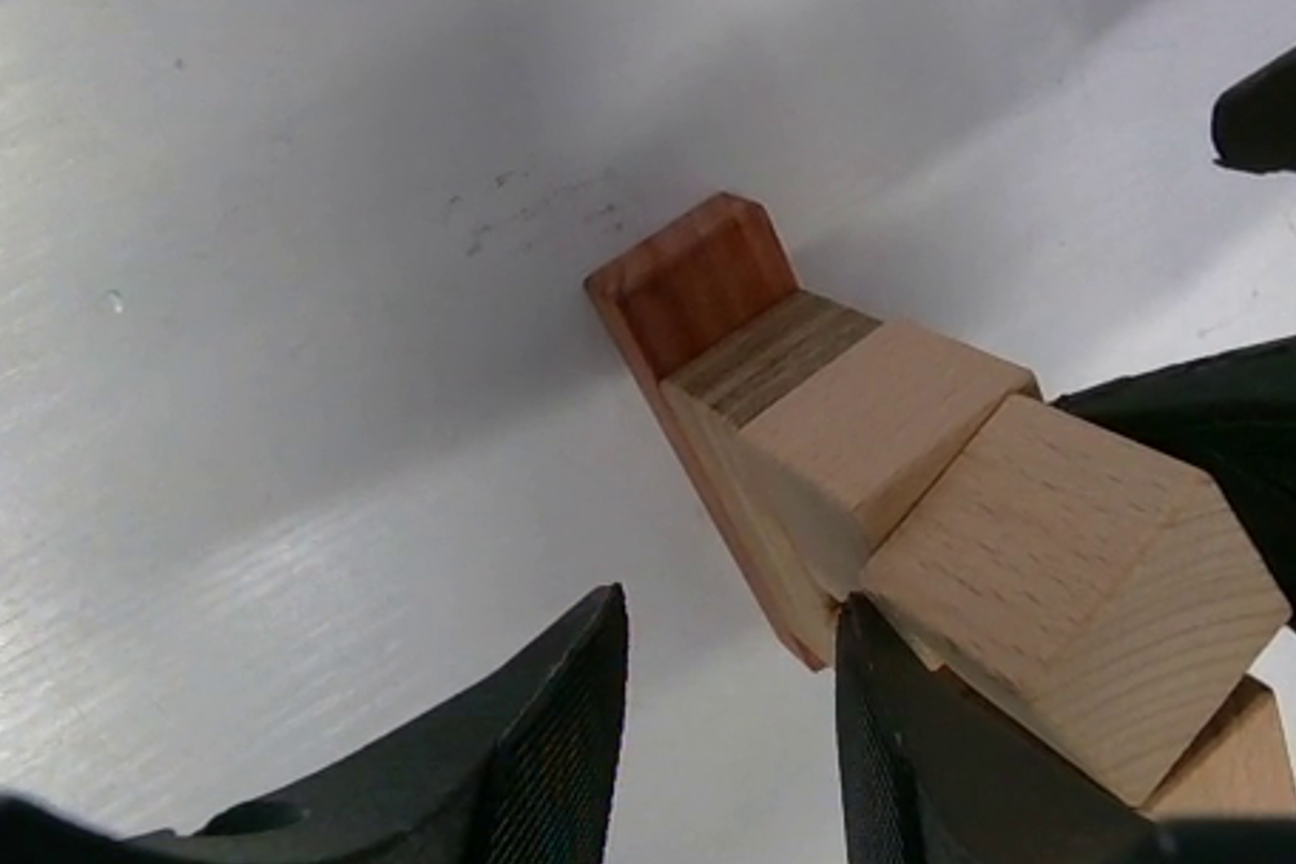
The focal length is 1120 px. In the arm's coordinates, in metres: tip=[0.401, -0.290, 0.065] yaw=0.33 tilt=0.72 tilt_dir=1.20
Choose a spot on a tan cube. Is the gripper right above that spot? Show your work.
Tan cube: at (1078, 572)
Where the gripper would land: (584, 479)
Offset right in the image ≈ 0.018 m
Offset up in the image ≈ 0.019 m, ignoring height (the point only appears below the landing spot because of the viewpoint)
Image right, in the arm's axes = (cos(yaw), sin(yaw)) = (cos(0.33), sin(0.33)) = (0.946, 0.324)
Image up, in the arm's axes = (-sin(yaw), cos(yaw)) = (-0.324, 0.946)
Move = offset right × image right + offset up × image up = 0.018 × (0.946, 0.324) + 0.019 × (-0.324, 0.946) = (0.011, 0.024) m
New position = tip + move = (0.401, -0.290) + (0.011, 0.024) = (0.412, -0.266) m
Length of the move = √(0.011² + 0.024²) = 0.026 m
Lined up (within 0.02 m)? 0.026 ≥ 0.02, so no
